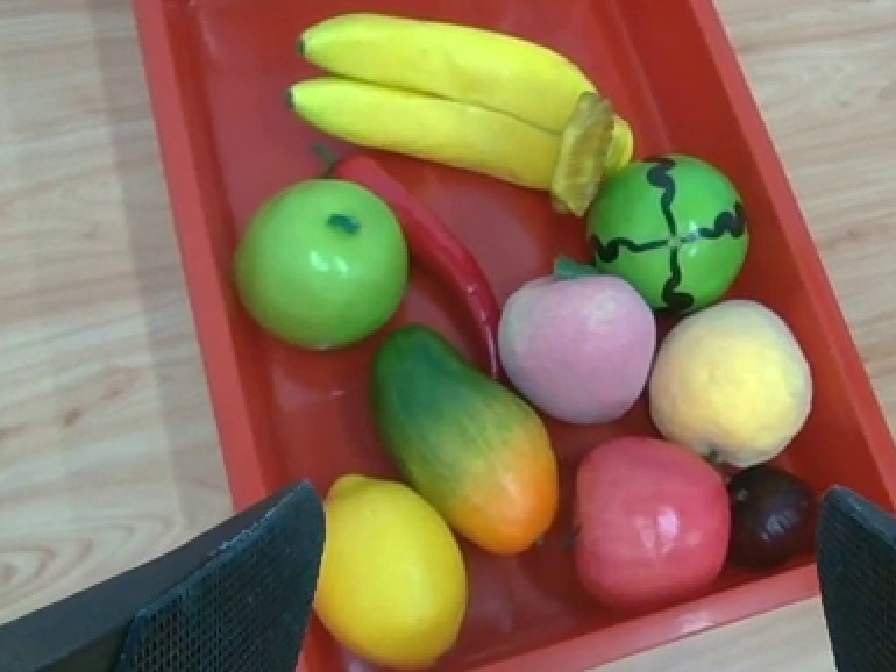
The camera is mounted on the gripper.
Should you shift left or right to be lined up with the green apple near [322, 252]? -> Left.
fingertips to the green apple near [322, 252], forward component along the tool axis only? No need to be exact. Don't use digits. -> Twenty-three centimetres.
